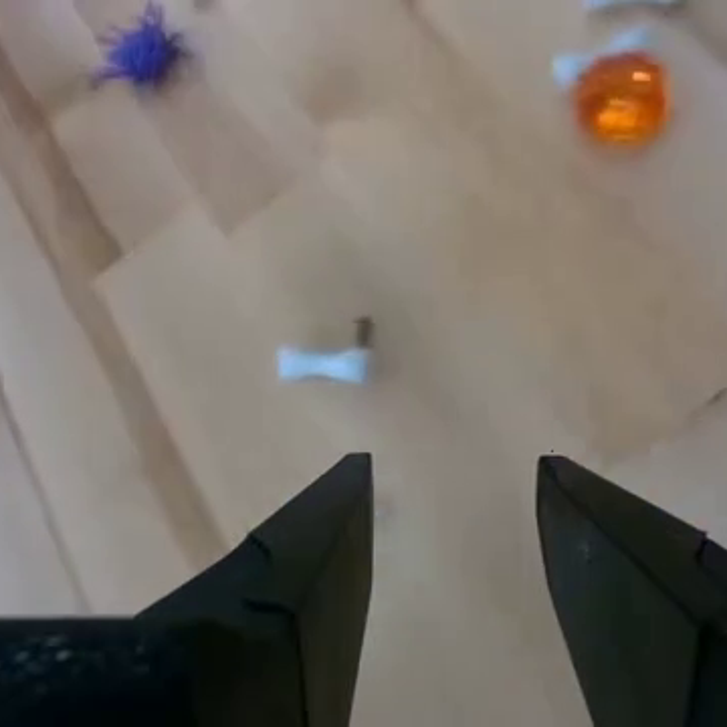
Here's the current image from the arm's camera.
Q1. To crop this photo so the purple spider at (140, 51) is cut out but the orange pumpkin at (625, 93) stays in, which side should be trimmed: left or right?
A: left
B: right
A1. A

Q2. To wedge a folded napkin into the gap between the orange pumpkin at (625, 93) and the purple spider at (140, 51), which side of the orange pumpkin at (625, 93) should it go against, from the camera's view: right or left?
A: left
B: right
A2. A

